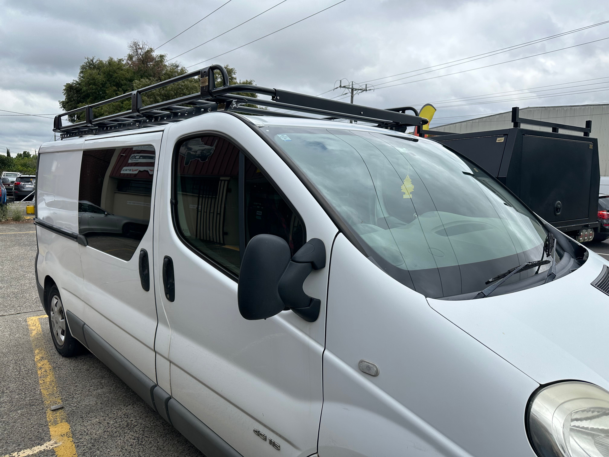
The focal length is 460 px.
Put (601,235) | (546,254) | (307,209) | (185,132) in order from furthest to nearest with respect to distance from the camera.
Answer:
(601,235), (185,132), (546,254), (307,209)

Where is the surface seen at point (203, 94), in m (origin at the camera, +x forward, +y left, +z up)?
(2.43, 0.54, 0.71)

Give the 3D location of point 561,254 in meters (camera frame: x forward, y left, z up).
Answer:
(2.15, -1.21, -0.12)

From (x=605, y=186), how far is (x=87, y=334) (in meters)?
17.9

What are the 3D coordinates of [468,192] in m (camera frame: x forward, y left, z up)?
(2.23, -0.80, 0.18)

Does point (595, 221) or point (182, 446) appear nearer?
point (182, 446)

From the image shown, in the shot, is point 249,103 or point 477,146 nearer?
point 249,103

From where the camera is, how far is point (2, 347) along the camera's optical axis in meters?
4.68

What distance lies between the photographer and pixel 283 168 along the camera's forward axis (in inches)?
70.8

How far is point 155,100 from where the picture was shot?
24719 millimetres

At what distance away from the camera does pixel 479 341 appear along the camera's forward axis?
131cm

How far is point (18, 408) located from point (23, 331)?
2.01m

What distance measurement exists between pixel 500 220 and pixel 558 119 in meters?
42.0

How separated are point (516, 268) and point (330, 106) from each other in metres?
1.50

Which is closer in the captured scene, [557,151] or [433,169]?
[433,169]

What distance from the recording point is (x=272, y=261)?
1.46 meters

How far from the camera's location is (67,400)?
3.55m

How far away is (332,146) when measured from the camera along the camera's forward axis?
2.07 m

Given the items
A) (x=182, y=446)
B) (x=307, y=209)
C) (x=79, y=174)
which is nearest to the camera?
(x=307, y=209)

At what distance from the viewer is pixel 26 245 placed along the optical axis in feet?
37.1

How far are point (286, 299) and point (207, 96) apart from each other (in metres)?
1.37

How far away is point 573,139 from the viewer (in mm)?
7320

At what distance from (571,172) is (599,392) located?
7021 mm
